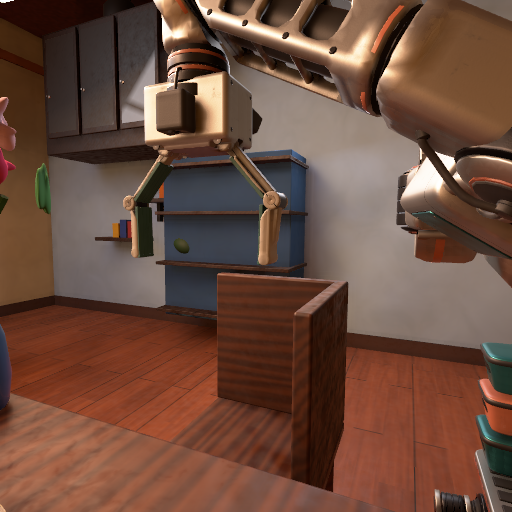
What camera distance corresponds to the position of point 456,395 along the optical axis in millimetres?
2278

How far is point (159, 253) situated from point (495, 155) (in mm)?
3938

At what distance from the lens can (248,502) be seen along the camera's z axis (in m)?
0.403

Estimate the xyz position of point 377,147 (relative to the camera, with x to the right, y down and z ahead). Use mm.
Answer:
(1025, -915, 2953)

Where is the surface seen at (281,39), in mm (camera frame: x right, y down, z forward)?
(19, -164, 265)

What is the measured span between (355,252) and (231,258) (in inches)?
43.16

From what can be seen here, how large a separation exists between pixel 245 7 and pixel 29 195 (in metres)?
4.949

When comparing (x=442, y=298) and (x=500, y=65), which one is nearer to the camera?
(x=500, y=65)

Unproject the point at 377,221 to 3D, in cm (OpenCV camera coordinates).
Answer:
(104.1, -29.6, 299.9)

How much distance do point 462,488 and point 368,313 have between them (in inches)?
66.55

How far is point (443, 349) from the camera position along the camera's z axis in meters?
2.860

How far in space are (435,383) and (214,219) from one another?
213.9 centimetres

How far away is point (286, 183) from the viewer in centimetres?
282.9

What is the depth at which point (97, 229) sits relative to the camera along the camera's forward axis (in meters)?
4.303

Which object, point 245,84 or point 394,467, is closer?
point 394,467

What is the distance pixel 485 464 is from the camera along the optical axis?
800 millimetres

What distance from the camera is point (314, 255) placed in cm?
324.3

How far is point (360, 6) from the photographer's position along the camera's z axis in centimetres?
23.8

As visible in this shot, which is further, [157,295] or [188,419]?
[157,295]

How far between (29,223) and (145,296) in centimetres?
178.3

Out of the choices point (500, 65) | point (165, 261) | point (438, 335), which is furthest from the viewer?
point (165, 261)

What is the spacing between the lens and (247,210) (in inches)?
117.53

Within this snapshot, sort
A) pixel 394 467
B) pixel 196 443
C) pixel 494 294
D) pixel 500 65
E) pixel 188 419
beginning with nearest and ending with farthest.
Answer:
pixel 500 65
pixel 196 443
pixel 394 467
pixel 188 419
pixel 494 294
